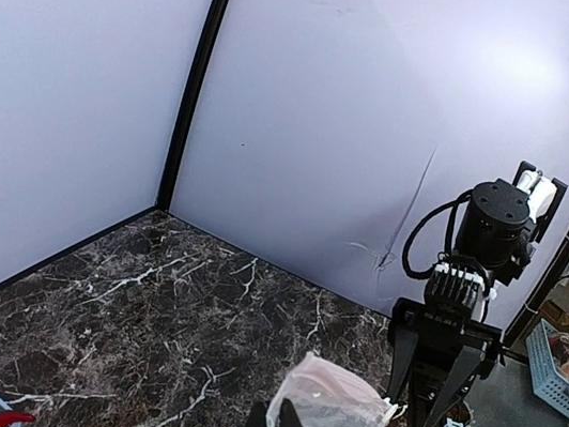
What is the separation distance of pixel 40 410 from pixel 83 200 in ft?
1.439

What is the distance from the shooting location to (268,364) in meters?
0.575

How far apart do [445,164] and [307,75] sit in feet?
1.222

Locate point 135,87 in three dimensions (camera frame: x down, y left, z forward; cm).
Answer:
(-26.2, 30.5, 68.4)

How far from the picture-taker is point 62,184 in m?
0.590

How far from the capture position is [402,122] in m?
0.773

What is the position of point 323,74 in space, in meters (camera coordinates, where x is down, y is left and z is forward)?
(-0.317, -0.091, 0.796)

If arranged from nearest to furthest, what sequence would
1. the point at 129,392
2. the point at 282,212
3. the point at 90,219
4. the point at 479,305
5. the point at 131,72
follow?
the point at 479,305, the point at 129,392, the point at 131,72, the point at 90,219, the point at 282,212

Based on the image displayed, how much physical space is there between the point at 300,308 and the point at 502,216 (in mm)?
543

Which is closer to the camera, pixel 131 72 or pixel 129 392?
pixel 129 392

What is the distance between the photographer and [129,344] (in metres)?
0.504

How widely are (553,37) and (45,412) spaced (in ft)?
3.729

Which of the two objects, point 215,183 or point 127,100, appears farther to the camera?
point 215,183

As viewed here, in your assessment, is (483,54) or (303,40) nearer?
(483,54)

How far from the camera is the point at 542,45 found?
0.621 meters

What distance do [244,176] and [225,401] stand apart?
576 mm

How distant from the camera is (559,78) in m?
0.627

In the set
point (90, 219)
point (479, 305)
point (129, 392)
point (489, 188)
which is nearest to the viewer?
point (479, 305)

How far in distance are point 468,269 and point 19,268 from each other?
2.242 feet

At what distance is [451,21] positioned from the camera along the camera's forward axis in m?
0.676

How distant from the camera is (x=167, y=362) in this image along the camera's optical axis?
0.504 meters

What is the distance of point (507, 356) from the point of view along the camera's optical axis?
2.700 feet

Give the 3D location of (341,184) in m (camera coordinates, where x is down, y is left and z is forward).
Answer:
(-0.068, -0.134, 0.853)
